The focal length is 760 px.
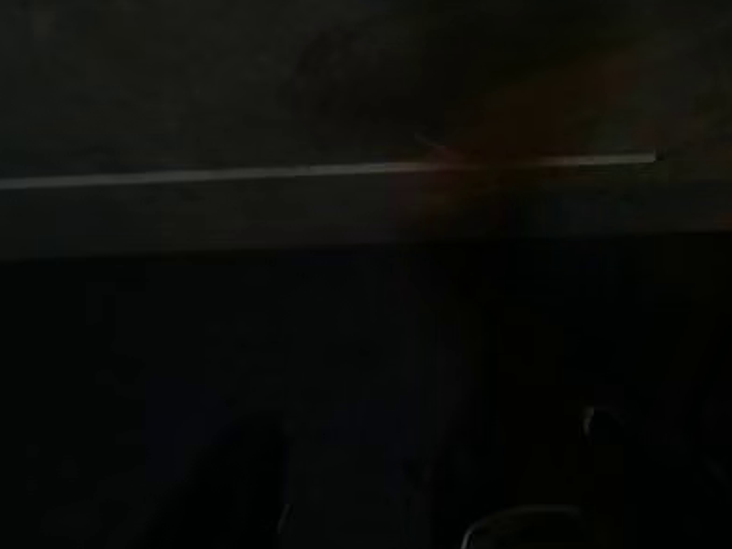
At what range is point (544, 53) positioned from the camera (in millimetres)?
204

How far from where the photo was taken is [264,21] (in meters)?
0.18

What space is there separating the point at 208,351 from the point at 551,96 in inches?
17.73

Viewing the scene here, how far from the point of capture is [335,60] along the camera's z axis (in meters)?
0.20

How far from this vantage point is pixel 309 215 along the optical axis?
1.542ft

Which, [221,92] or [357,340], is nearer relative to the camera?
[221,92]

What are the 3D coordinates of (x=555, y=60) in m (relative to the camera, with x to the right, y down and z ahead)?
(0.052, -0.059, 0.209)

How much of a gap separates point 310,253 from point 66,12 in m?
0.47

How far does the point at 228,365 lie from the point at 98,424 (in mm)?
117

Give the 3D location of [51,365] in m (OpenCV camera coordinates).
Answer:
(-0.260, 0.075, 0.625)

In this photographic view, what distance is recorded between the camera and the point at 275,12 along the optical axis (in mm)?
174

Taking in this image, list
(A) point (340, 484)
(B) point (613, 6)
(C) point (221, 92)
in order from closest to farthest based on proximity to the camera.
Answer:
(B) point (613, 6), (C) point (221, 92), (A) point (340, 484)

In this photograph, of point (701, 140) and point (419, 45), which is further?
point (701, 140)

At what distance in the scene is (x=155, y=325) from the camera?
63.0 cm

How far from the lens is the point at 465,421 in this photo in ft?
2.08

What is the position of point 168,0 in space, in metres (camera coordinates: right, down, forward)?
(-0.043, -0.060, 0.167)

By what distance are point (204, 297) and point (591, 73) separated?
1.529ft

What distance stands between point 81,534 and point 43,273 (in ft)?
0.71

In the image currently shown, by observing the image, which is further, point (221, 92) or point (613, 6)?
point (221, 92)

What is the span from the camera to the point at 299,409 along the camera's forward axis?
62.9 cm

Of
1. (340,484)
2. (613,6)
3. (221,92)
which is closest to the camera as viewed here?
(613,6)

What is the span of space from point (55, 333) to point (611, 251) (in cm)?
47.5

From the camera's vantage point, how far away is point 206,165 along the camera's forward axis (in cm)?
31.5
